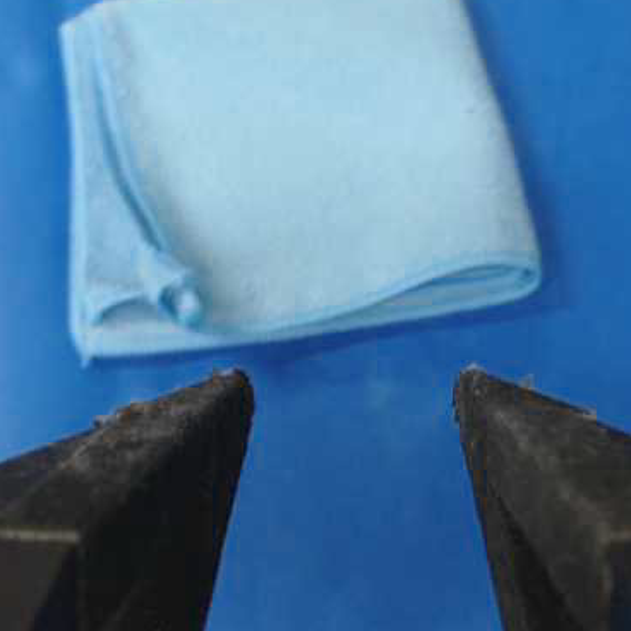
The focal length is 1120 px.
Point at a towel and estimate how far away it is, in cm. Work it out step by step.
Pixel: (295, 168)
Edge pixels: (73, 191), (501, 117)
Span in pixels = √((501 − 73)² + (191 − 117)²) = 434 px
Real span ≈ 14.8 cm
Depth = focal length × real span ÷ span in pixels = 1120 × 14.8 ÷ 434 = 38.2 cm
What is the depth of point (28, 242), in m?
0.377
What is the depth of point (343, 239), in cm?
36.2
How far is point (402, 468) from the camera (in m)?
0.330
